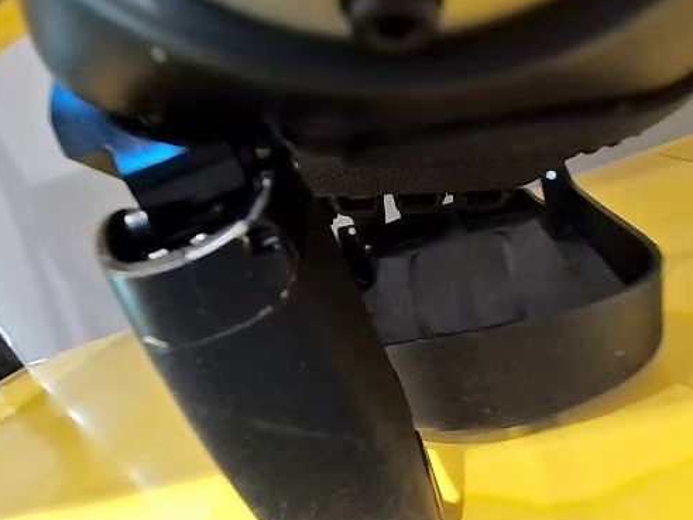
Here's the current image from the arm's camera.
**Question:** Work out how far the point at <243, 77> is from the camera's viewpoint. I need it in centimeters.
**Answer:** Around 4.8 cm

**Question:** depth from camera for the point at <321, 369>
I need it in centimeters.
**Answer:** Around 5.3 cm

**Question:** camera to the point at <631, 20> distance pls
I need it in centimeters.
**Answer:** Around 4.6 cm

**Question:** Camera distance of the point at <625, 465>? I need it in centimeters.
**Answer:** Around 9.5 cm

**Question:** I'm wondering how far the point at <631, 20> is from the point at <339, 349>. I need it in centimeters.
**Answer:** Around 4.9 cm

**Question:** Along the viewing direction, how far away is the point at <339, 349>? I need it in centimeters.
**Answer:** Around 5.4 cm

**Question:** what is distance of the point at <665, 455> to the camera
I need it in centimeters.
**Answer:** Around 9.3 cm

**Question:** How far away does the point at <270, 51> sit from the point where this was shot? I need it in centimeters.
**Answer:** Around 4.7 cm

